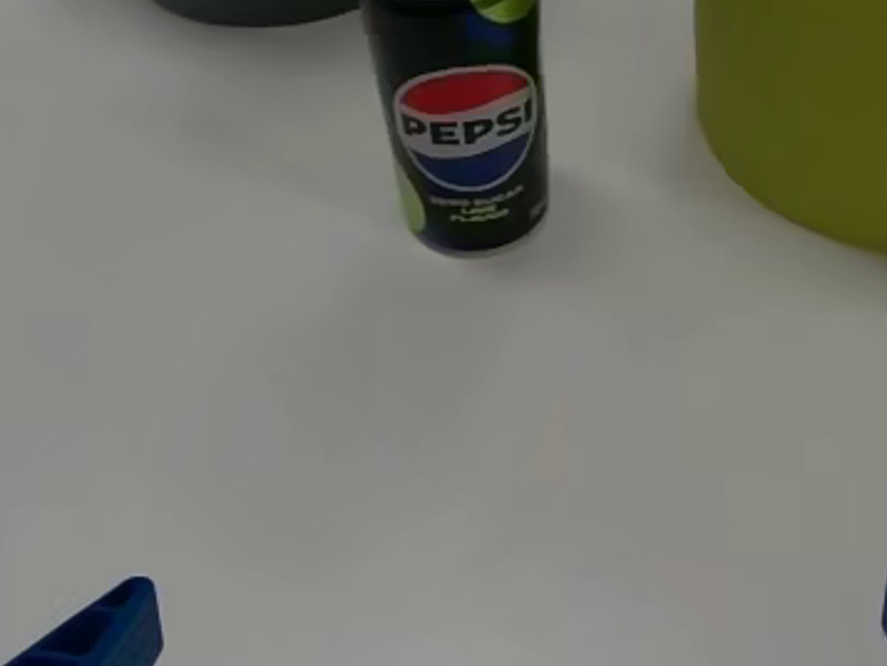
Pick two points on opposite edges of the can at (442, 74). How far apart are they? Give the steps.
Real span ≈ 4.7 cm
Edges: (379, 84), (539, 61)
Apparent span = √((539 - 379)² + (84 - 61)²) = 162 px
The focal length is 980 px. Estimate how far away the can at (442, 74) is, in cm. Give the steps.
Depth = focal length × real span / apparent span = 980 × 4.7 / 162 = 28.4 cm
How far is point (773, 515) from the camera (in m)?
0.265
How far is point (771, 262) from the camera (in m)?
0.324
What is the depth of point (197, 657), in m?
0.243
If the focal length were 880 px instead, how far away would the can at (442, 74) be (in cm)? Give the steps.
Depth = focal length × real span / apparent span = 880 × 4.7 / 162 = 25.5 cm
